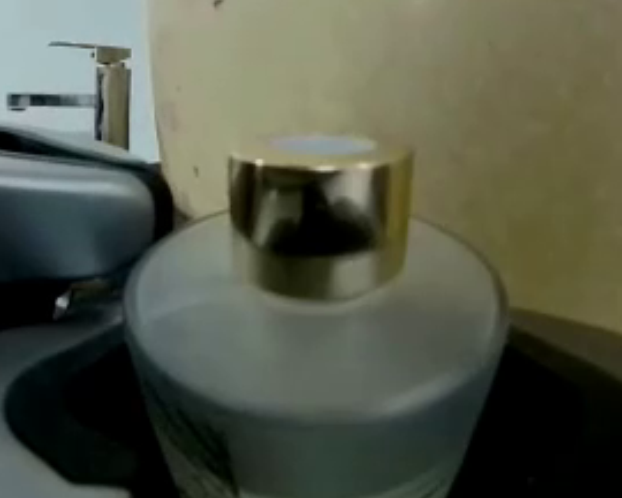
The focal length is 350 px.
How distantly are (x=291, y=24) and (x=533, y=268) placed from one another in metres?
0.153

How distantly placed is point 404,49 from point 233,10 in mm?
128

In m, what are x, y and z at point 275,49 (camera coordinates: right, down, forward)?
(-0.020, -0.104, 0.164)

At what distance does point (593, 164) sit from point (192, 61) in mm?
273

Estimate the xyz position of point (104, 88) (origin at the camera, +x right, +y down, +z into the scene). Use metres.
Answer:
(-0.250, -0.175, 0.350)

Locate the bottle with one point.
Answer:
[316,406]

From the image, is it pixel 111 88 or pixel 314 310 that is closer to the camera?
pixel 314 310

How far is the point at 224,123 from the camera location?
23.4 cm

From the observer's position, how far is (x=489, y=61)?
0.307 feet

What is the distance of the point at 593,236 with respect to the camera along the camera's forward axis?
95 millimetres

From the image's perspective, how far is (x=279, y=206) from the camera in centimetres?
7.3

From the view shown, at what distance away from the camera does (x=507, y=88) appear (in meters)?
0.094

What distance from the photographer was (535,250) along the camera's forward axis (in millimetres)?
112

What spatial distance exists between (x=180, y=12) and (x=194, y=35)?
36 mm

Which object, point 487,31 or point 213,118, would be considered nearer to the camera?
point 487,31

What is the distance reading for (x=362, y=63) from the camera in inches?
5.06

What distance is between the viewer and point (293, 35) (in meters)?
0.150

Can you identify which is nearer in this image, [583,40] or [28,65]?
[583,40]
